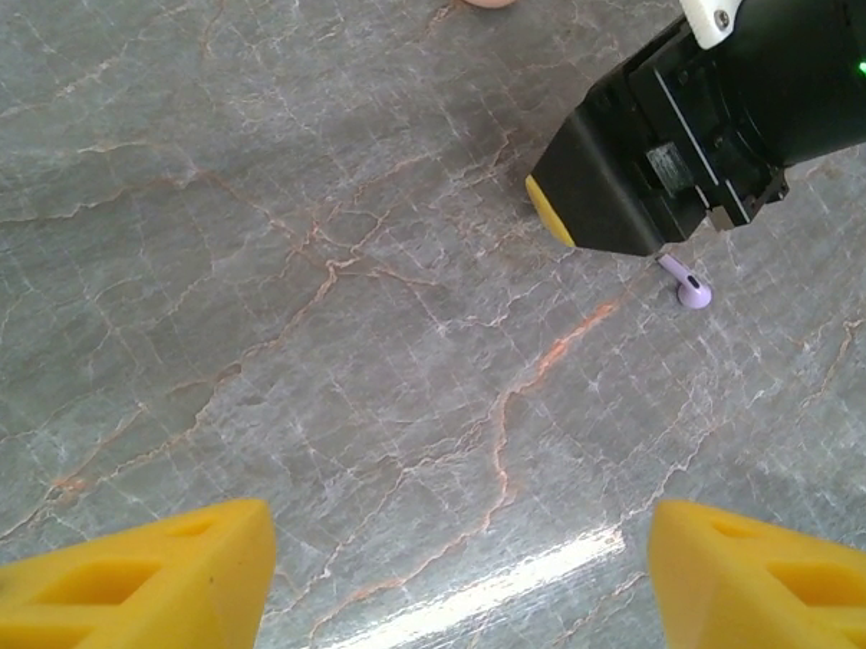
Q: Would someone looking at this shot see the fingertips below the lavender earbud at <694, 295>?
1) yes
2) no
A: 1)
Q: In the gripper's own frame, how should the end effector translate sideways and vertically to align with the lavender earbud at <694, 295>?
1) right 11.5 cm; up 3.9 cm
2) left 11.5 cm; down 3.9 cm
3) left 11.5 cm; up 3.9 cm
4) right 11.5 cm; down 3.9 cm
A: 4)
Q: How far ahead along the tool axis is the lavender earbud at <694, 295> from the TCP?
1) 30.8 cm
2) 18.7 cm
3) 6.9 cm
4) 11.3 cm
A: 2)
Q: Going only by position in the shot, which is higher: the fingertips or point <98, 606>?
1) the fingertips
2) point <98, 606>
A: 1)
